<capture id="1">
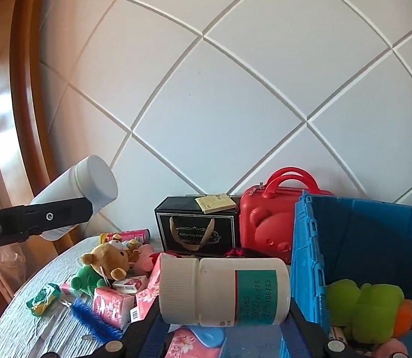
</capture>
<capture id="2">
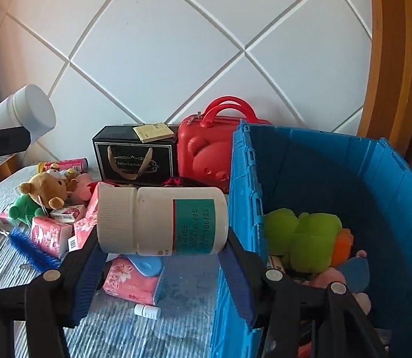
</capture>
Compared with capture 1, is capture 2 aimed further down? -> Yes
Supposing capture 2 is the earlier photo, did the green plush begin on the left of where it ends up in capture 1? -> Yes
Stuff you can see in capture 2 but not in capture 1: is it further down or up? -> Down
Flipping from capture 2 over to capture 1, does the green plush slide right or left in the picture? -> Right
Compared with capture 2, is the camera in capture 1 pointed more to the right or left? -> Left
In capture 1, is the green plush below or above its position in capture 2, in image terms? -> Below
